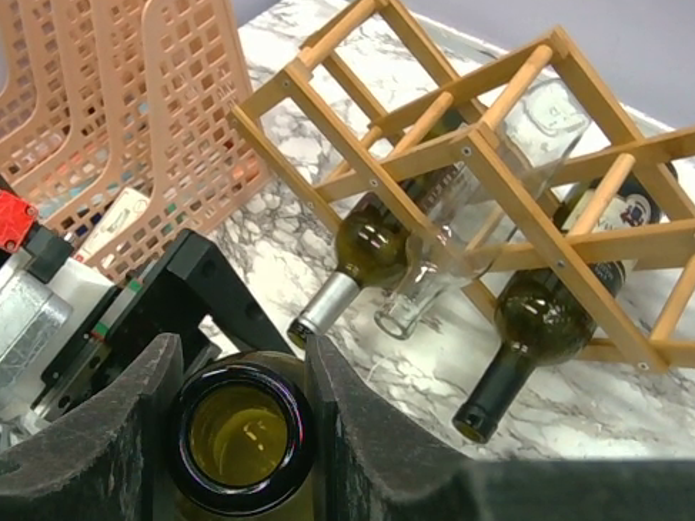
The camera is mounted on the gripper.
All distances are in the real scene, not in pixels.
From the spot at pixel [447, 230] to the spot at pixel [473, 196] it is 1.4 inches.
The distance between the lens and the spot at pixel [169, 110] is 22.0 inches.
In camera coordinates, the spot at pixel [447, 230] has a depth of 18.2 inches.
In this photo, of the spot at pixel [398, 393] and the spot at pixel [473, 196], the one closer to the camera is the spot at pixel [473, 196].
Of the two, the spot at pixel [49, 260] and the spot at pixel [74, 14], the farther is the spot at pixel [74, 14].
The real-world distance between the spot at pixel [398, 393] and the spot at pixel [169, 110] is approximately 13.1 inches.
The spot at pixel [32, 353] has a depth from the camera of 8.0 inches.
